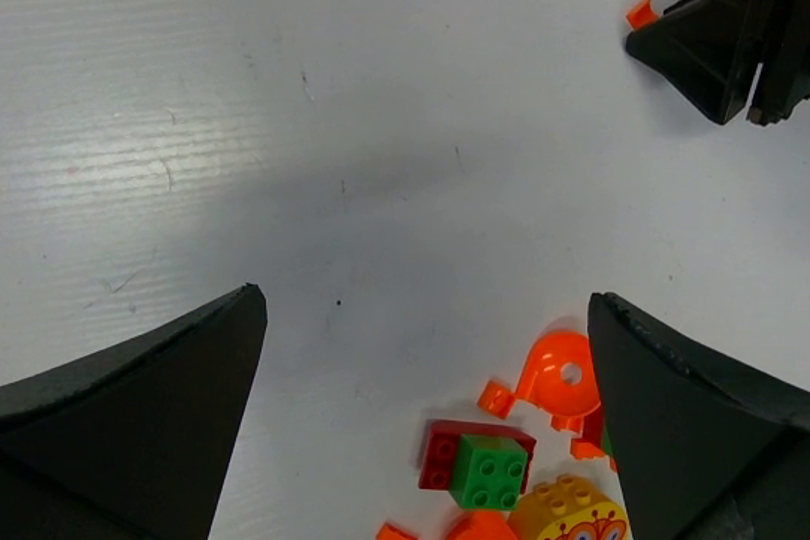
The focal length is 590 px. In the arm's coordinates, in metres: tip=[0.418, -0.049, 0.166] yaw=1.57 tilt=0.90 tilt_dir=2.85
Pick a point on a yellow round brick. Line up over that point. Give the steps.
Yellow round brick: at (570, 527)
Going straight down, the gripper lands at: (335, 254)
Gap right in the picture ~ 0.126 m
Gap up in the picture ~ -0.153 m
Picture right, in the arm's axes = (cos(yaw), sin(yaw)) = (cos(1.57), sin(1.57)) = (0.001, 1.000)
Picture up, in the arm's axes = (-sin(yaw), cos(yaw)) = (-1.000, 0.001)
Move = gap right * picture right + gap up * picture up = 0.126 * (0.001, 1.000) + (-0.153) * (-1.000, 0.001) = (0.153, 0.126) m
Goal = tip + move = (0.418, -0.049) + (0.153, 0.126) = (0.571, 0.077) m
Distance to move = sqrt(0.153**2 + 0.126**2) = 0.198 m
Lined up before moving (within 0.02 m)? 0.198 >= 0.02, so no
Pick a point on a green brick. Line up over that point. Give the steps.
Green brick: at (495, 470)
Going straight down, the gripper lands at: (335, 254)
Gap right in the picture ~ 0.074 m
Gap up in the picture ~ -0.107 m
Picture right, in the arm's axes = (cos(yaw), sin(yaw)) = (cos(1.57), sin(1.57)) = (0.001, 1.000)
Picture up, in the arm's axes = (-sin(yaw), cos(yaw)) = (-1.000, 0.001)
Move = gap right * picture right + gap up * picture up = 0.074 * (0.001, 1.000) + (-0.107) * (-1.000, 0.001) = (0.107, 0.074) m
Goal = tip + move = (0.418, -0.049) + (0.107, 0.074) = (0.525, 0.025) m
Distance to move = sqrt(0.107**2 + 0.074**2) = 0.130 m
Lined up before moving (within 0.02 m)? 0.130 >= 0.02, so no
